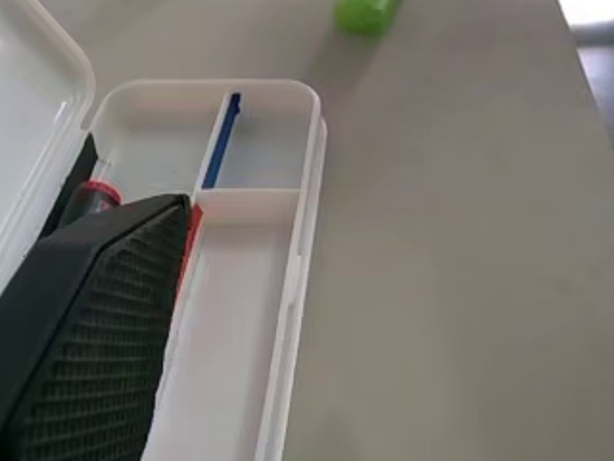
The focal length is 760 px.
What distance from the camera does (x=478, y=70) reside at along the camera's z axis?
1.045 ft

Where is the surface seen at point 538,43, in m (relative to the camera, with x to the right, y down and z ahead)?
(0.104, -0.085, 0.328)

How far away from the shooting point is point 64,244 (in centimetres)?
7.9

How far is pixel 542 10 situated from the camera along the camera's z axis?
345mm

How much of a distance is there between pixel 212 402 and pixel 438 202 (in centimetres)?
10.5

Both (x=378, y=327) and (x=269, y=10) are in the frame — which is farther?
(x=269, y=10)

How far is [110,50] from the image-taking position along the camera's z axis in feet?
1.136

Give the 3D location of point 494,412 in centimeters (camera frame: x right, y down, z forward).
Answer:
(5.3, 5.2, 21.6)

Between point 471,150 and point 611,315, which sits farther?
point 471,150

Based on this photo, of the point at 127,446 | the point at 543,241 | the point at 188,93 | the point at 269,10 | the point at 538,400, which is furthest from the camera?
the point at 269,10

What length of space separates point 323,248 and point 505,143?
0.086 metres

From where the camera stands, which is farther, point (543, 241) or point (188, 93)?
point (188, 93)

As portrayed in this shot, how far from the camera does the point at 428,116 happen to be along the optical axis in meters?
0.300

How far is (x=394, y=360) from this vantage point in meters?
0.230

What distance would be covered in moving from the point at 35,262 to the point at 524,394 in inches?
6.85

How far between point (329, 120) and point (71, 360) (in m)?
0.243

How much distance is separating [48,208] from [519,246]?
0.157m

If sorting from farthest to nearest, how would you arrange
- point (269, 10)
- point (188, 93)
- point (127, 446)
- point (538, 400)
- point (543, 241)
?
point (269, 10) → point (188, 93) → point (543, 241) → point (538, 400) → point (127, 446)

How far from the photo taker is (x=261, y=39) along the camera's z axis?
344 millimetres

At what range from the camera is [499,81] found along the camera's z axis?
31.2 centimetres

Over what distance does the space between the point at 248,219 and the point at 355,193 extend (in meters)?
0.041

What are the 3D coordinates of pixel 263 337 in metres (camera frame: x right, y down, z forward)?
(-0.013, 0.032, 0.236)

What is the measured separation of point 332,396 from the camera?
22.4cm
